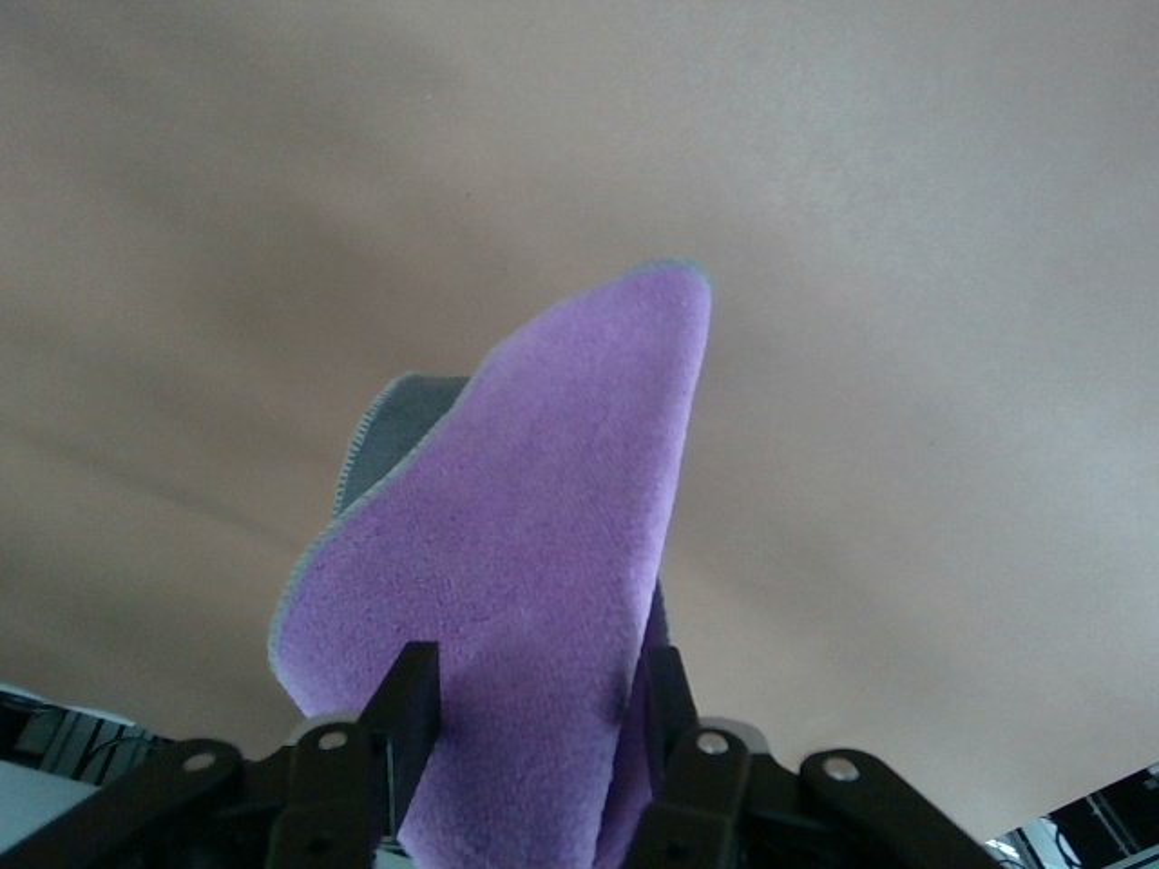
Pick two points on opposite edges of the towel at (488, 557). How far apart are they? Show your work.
Actual span ≈ 8.4 cm
Edge pixels: (321, 537), (655, 578)
Span in the image = √((655 - 321)² + (578 - 537)²) = 337 px
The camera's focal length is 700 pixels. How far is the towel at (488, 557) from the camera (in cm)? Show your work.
Depth = focal length · actual span / span in the image = 700 · 8.4 / 337 = 17.4 cm
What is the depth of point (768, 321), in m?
0.534
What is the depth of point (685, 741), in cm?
11.8
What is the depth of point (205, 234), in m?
0.444
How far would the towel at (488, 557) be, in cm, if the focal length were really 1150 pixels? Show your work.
Depth = focal length · actual span / span in the image = 1150 · 8.4 / 337 = 28.7 cm
